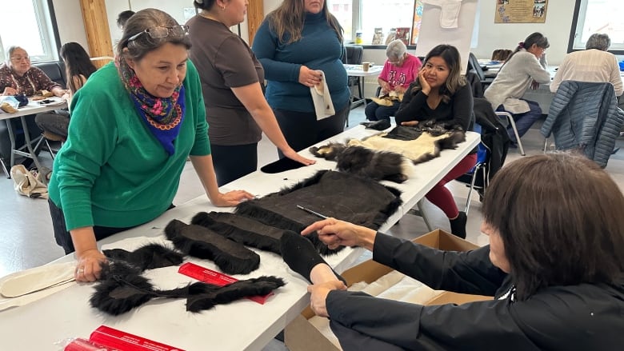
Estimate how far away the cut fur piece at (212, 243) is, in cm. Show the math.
Edges: (165, 227), (256, 269)
True size ~ 24.5 cm
Size in pixels = sqrt((256 - 165)**2 + (269 - 227)**2) = 100 px
Focal length ~ 420 px
Distance from the camera = focal length * true size / size in pixels = 420 * 24.5 / 100 = 102.9 cm
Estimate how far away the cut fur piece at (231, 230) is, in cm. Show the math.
Edges: (194, 216), (279, 244)
True size ~ 23.6 cm
Size in pixels = sqrt((279 - 194)**2 + (244 - 216)**2) = 89 px
Distance from the camera = focal length * true size / size in pixels = 420 * 23.6 / 89 = 111.4 cm
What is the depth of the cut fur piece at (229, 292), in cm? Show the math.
Edges: (186, 303), (283, 280)
True size ~ 20.5 cm
Size in pixels = sqrt((283 - 186)**2 + (303 - 280)**2) = 100 px
Distance from the camera = focal length * true size / size in pixels = 420 * 20.5 / 100 = 86.1 cm
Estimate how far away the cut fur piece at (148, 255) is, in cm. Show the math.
Edges: (103, 251), (183, 260)
True size ~ 19.3 cm
Size in pixels = sqrt((183 - 103)**2 + (260 - 251)**2) = 81 px
Distance from the camera = focal length * true size / size in pixels = 420 * 19.3 / 81 = 100.1 cm
